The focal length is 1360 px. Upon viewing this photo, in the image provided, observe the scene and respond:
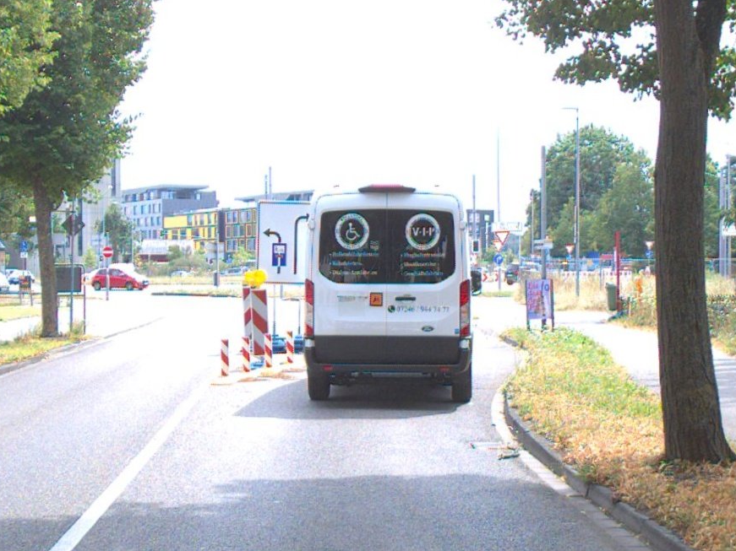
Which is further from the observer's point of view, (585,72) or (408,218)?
(408,218)

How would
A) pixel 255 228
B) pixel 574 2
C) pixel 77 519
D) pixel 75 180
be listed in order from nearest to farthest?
pixel 77 519, pixel 574 2, pixel 255 228, pixel 75 180

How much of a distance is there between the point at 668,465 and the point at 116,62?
2454 cm

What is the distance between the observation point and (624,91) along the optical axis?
1136 cm

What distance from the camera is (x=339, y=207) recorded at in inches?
607

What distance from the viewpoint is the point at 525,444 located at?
1277 cm

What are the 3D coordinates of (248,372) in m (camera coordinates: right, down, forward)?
(-1.76, 1.37, 20.19)

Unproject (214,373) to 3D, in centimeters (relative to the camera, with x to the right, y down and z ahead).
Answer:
(-239, 145, 2112)

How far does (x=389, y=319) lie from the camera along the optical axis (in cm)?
1527

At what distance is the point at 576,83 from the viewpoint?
11557 mm

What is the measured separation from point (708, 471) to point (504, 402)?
7446 mm

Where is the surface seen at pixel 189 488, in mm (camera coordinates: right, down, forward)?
(-1259, 1438, 9617)

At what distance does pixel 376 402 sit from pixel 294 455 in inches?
188

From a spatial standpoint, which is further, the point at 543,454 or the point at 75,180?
the point at 75,180

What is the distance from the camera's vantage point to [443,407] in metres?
15.9

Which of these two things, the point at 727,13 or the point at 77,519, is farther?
the point at 727,13

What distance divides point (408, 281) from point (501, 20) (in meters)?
4.23

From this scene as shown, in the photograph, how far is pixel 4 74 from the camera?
2124 centimetres

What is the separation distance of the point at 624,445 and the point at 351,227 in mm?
5461

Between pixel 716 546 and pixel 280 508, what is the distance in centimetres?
288

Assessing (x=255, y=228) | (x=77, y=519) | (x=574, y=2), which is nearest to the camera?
(x=77, y=519)

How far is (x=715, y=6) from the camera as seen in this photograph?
9792mm

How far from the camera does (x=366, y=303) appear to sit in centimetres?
1529
